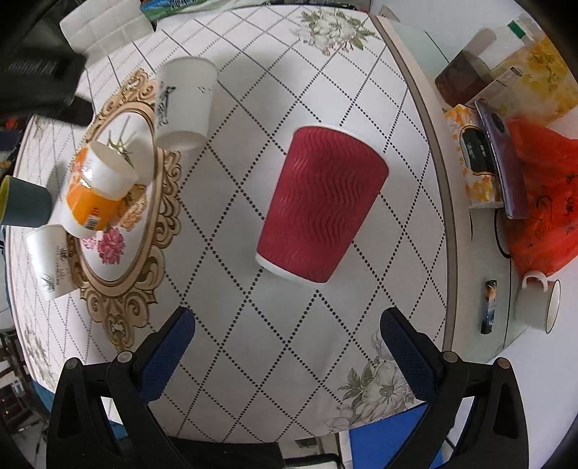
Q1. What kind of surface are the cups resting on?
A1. They are on a table with a light-coloured decorative covering.

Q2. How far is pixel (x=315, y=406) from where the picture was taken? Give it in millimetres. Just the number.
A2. 210

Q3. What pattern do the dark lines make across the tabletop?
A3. A criss-cross diamond pattern

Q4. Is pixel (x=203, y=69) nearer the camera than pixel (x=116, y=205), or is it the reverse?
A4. pixel (x=203, y=69)

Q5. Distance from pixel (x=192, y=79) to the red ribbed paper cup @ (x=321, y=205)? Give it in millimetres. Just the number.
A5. 171

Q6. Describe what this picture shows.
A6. A black gripper reaches over a patterned table with a large red ribbed cup in the middle, several smaller cups to the left, and a red plastic bag and other items beyond the table's right edge.

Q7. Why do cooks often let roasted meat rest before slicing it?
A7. Resting helps the meat keep more of its juices when it is cut.

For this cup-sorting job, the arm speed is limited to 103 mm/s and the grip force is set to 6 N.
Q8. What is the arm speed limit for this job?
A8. The arm speed limit is 103 mm/s.

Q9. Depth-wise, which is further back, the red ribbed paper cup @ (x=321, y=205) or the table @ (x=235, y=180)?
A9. table

